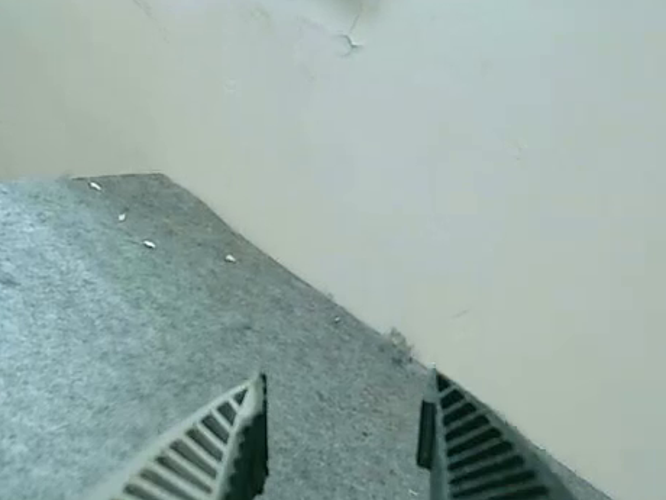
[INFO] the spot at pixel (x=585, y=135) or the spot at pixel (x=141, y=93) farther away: The spot at pixel (x=141, y=93).
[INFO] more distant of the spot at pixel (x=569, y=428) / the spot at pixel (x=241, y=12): The spot at pixel (x=241, y=12).
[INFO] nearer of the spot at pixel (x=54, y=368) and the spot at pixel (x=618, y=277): The spot at pixel (x=54, y=368).
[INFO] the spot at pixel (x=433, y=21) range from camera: 0.540m.
